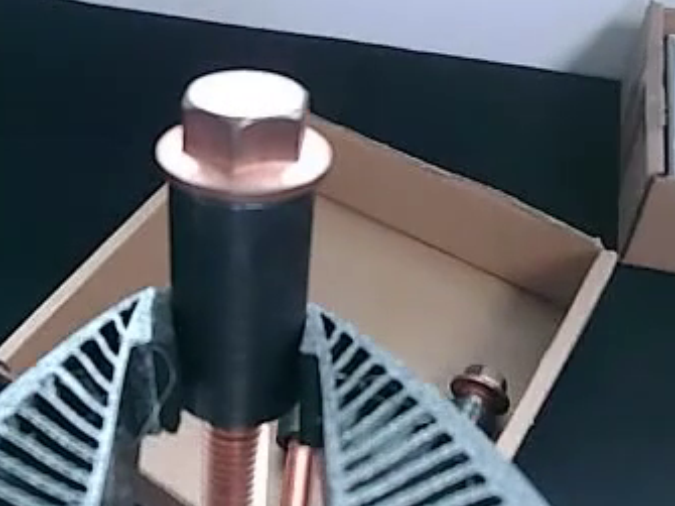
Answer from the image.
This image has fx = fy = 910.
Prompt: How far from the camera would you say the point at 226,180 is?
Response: 4.3 in

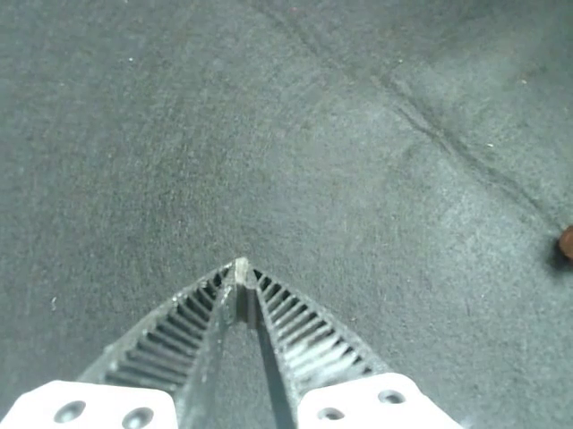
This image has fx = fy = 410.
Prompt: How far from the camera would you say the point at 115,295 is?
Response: 6.0 in

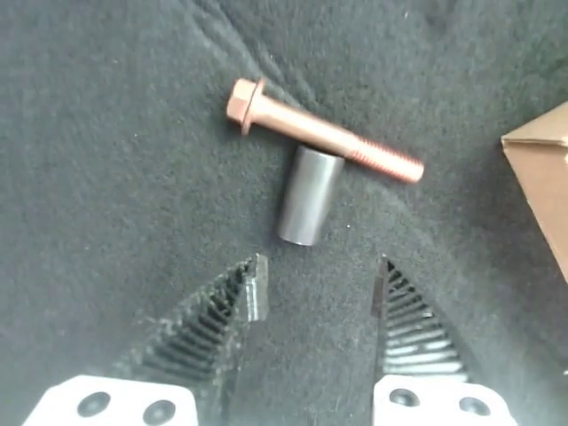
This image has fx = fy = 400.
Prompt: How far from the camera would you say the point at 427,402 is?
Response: 2.9 in

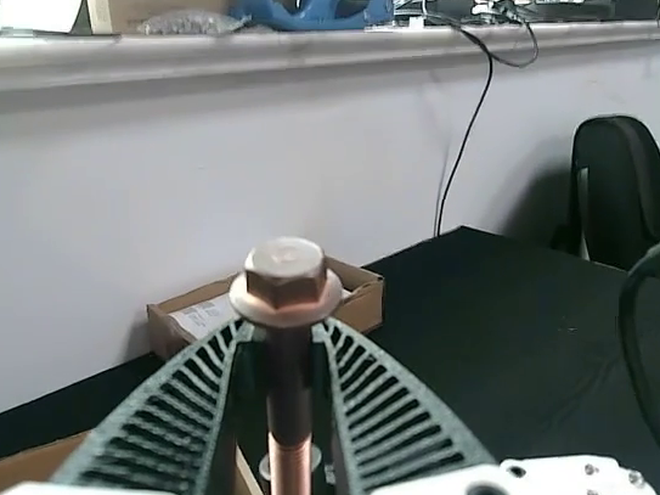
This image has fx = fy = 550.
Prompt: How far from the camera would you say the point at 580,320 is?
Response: 26.5 in

